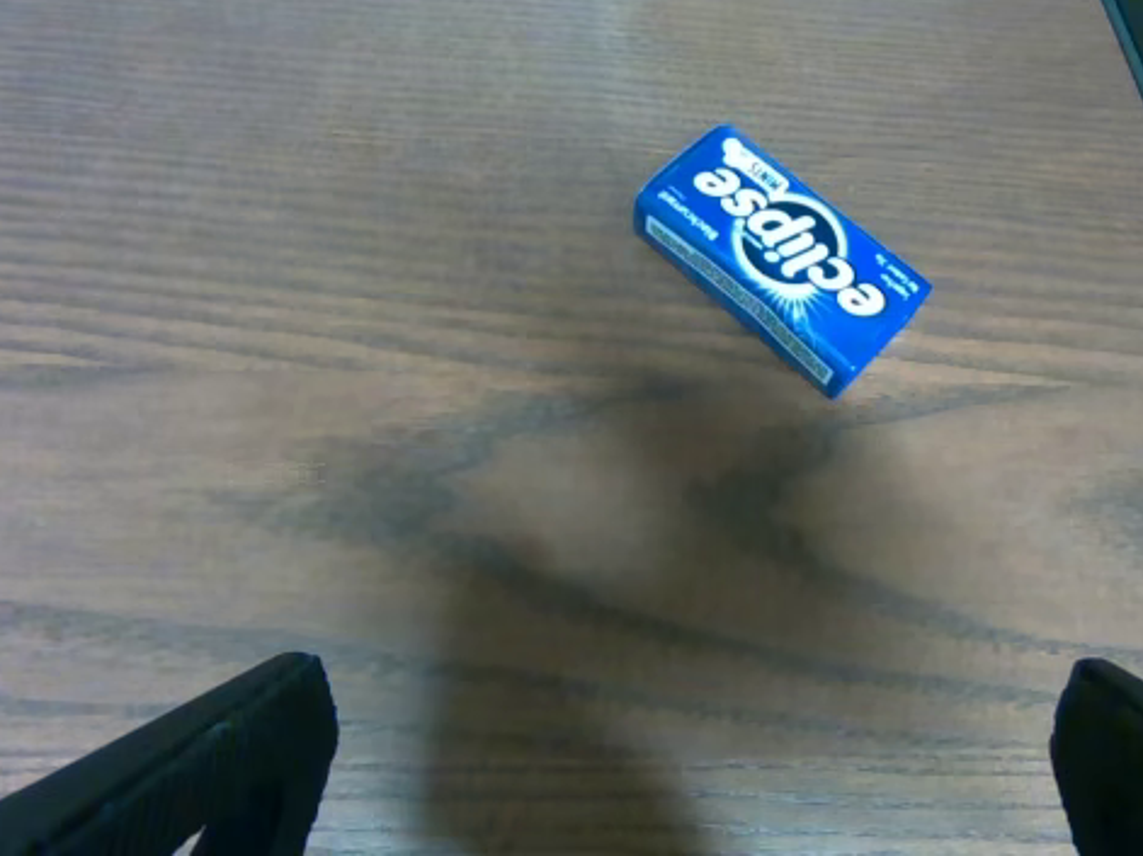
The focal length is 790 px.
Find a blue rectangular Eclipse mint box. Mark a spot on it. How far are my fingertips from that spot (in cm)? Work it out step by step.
Where the fingertips would meet: at (680, 699), depth ≈ 9.5 cm
Blue rectangular Eclipse mint box: at (775, 253), depth ≈ 20.9 cm
Forward = object depth − fingertip depth = 20.9 − 9.5 = 11.4 cm
Right of the fingertips ≈ 2.4 cm
Down from the fingertips ≈ -7.8 cm
Straight-line distance = √(forward² + right² + down²) = √(11.4² + 2.4² + (-7.8)²) = 14.0 cm
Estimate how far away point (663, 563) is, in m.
0.201
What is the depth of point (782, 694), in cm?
19.1
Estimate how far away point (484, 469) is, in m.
0.206
